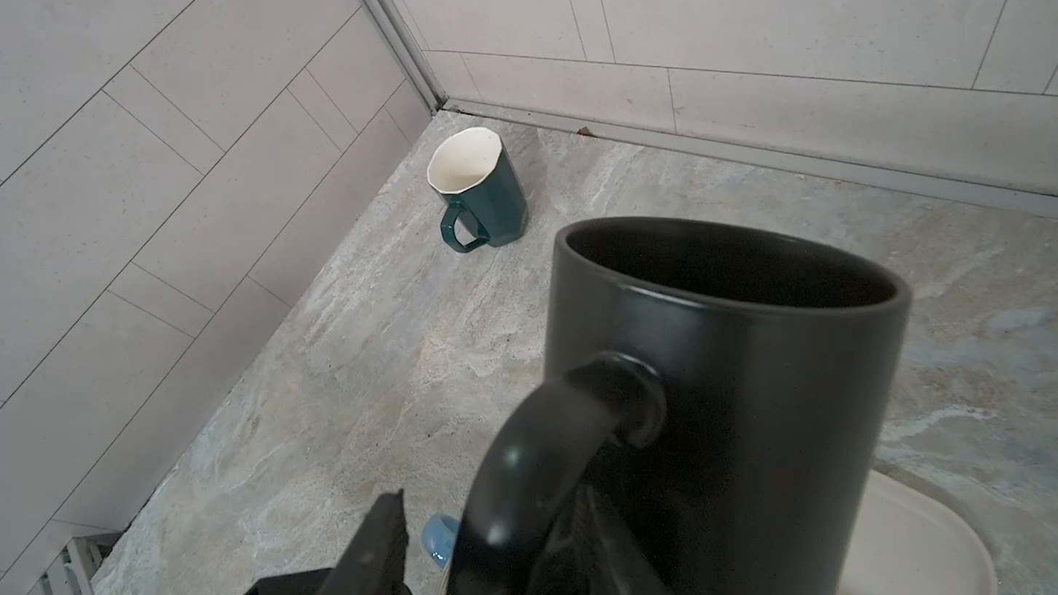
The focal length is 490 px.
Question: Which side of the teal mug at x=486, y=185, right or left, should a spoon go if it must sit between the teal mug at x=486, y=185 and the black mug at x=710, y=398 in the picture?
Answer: right

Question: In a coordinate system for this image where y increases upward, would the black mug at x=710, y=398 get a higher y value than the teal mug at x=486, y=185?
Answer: no

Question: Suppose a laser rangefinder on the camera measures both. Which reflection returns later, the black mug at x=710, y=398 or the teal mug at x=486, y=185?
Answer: the teal mug

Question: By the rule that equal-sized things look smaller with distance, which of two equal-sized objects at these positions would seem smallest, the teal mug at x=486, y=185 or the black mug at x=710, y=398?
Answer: the teal mug

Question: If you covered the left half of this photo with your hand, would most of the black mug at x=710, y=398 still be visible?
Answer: yes

